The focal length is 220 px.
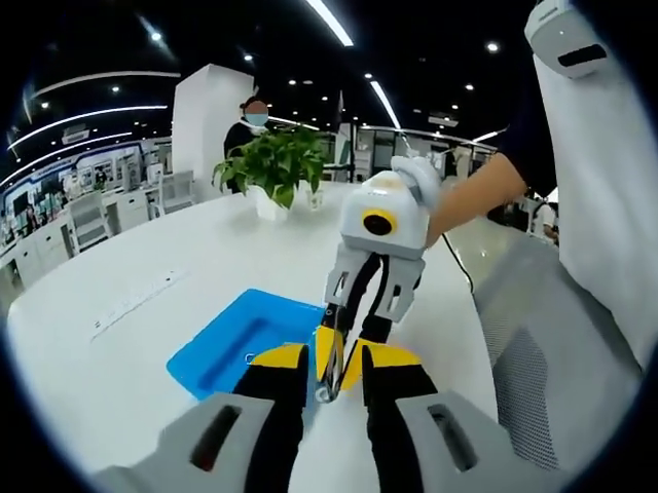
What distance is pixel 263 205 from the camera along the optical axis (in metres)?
0.73

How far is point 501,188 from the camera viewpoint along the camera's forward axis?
0.23 m

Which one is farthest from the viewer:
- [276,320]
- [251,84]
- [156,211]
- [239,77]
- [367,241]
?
[251,84]

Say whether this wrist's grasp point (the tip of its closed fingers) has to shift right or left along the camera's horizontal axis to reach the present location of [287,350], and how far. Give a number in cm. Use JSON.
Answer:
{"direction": "left", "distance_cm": 2.5}

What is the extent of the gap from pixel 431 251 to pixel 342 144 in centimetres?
170.4

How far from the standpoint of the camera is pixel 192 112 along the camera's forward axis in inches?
89.76

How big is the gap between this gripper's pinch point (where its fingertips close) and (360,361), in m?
0.05

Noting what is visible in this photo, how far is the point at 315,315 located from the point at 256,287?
16.7cm

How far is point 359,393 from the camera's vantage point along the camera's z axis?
0.647 ft

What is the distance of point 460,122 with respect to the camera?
4.30 meters

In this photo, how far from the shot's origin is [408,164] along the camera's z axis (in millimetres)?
166

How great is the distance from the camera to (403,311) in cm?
16.8

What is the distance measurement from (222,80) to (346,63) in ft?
6.77

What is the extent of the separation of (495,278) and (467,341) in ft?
0.53

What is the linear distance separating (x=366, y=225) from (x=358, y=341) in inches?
3.65

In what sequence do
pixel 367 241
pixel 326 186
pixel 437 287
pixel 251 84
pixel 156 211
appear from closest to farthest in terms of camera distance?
pixel 367 241 → pixel 437 287 → pixel 326 186 → pixel 156 211 → pixel 251 84

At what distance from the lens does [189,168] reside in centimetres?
260.2

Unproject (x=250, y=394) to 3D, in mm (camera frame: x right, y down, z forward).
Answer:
(-30, 53, 61)

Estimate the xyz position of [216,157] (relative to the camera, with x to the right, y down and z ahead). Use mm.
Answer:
(-1722, -1331, 2680)

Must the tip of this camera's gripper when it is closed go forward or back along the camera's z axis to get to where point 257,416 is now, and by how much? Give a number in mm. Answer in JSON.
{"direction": "back", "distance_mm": 67}

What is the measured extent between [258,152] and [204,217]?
0.38 meters

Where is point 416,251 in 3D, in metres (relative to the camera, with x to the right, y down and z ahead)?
(0.071, 0.003, 0.174)

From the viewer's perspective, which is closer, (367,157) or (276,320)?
(276,320)

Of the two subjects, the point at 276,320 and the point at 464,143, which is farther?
the point at 464,143

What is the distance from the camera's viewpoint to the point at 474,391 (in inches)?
6.99

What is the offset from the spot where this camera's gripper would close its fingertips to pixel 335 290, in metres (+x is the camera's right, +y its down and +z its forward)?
(-0.001, -0.020, 0.077)

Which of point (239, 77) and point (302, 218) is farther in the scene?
point (239, 77)
